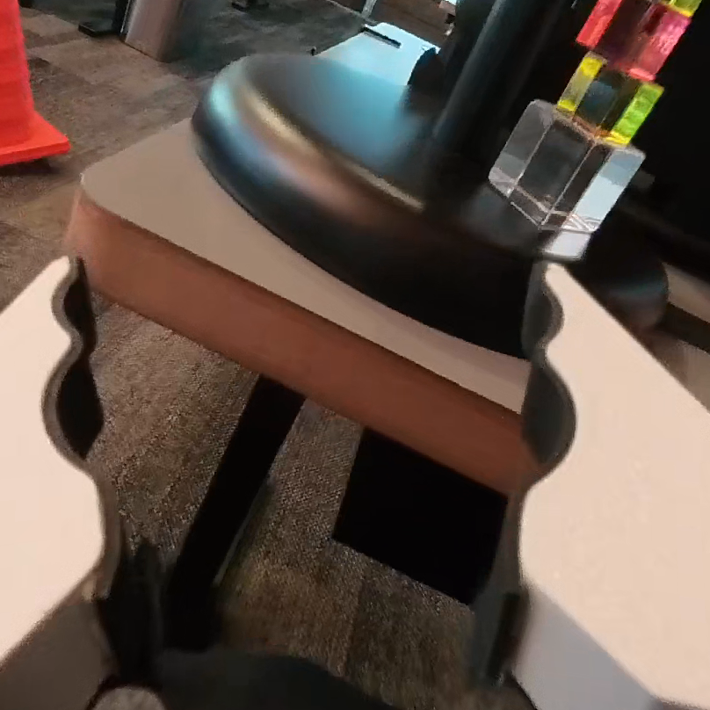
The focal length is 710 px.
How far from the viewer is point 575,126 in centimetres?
28.1

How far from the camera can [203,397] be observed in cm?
126.1

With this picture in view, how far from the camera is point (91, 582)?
0.231 ft

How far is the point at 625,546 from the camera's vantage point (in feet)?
0.253

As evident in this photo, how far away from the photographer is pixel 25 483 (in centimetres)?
8.0

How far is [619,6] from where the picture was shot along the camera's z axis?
269 millimetres

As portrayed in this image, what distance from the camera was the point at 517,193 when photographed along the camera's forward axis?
0.301 m
